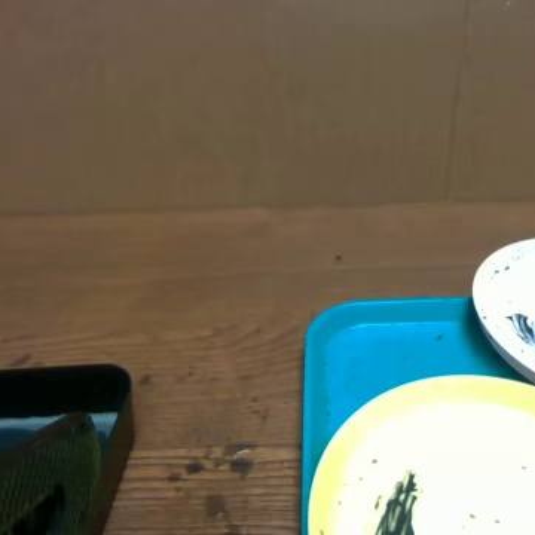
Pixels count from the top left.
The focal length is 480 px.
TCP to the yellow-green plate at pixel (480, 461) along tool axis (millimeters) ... 129
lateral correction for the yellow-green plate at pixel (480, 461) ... right
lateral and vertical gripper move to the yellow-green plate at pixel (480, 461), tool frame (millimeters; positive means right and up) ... [85, -148]
